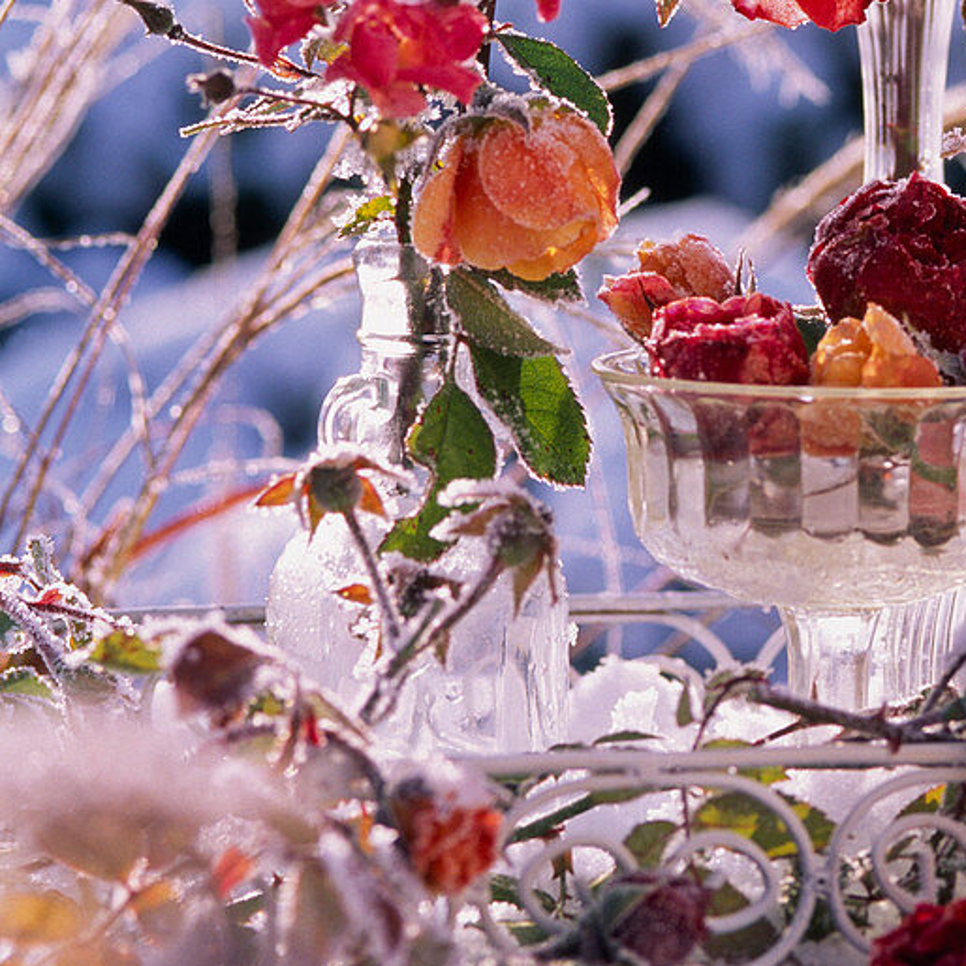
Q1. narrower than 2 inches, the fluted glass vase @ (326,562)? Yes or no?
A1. no

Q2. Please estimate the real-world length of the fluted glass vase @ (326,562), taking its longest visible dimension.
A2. 7.4 inches

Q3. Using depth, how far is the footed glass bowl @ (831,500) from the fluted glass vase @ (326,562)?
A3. 7.9 inches

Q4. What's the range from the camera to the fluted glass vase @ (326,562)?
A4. 37.7 inches

